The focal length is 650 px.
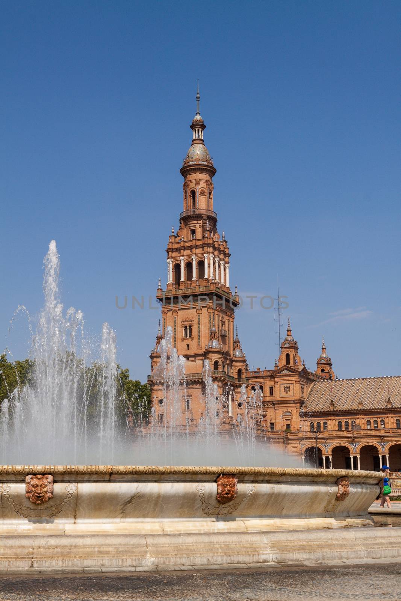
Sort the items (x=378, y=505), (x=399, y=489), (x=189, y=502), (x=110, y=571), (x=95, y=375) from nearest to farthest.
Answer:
(x=110, y=571) < (x=189, y=502) < (x=378, y=505) < (x=399, y=489) < (x=95, y=375)

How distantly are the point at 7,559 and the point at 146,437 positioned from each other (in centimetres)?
6335

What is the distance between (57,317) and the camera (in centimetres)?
2692

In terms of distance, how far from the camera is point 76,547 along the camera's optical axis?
9.25 metres

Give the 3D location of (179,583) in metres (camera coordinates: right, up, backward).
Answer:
(-0.27, -3.67, -8.40)

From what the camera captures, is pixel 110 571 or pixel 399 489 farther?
pixel 399 489

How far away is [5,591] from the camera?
7.77 metres

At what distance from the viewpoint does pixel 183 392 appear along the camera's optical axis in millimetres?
78938

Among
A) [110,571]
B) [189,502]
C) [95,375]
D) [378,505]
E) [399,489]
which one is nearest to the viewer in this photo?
[110,571]

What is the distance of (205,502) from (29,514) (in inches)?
111

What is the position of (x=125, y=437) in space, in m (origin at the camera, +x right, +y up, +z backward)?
(-8.09, -14.70, -69.56)

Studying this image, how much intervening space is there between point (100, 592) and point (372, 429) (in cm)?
7303

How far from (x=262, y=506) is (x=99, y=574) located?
3509 millimetres

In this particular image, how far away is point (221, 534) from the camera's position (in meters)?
10.1

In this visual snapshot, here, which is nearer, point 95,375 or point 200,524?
point 200,524

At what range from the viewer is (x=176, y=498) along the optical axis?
416 inches

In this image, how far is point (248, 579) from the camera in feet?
28.6

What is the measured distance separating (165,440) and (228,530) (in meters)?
53.9

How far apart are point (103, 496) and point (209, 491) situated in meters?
1.78

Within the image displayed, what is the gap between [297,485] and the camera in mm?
11633

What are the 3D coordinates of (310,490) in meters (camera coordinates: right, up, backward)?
(2.00, -3.46, -11.77)

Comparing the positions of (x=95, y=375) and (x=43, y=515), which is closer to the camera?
(x=43, y=515)

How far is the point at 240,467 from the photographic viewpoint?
10.9 m
